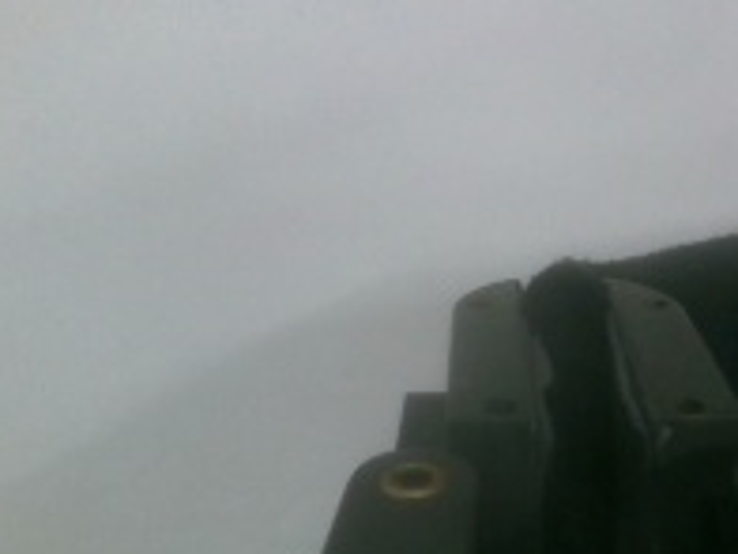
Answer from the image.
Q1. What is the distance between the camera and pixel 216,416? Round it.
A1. Its depth is about 13 centimeters.

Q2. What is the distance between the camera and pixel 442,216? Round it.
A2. Its depth is about 16 centimeters.

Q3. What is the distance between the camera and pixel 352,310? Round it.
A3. Its depth is about 14 centimeters.

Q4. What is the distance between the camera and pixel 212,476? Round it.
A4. Its depth is about 13 centimeters.

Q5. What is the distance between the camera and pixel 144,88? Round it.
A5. Its depth is about 17 centimeters.

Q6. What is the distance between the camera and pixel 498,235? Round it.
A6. Its depth is about 16 centimeters.

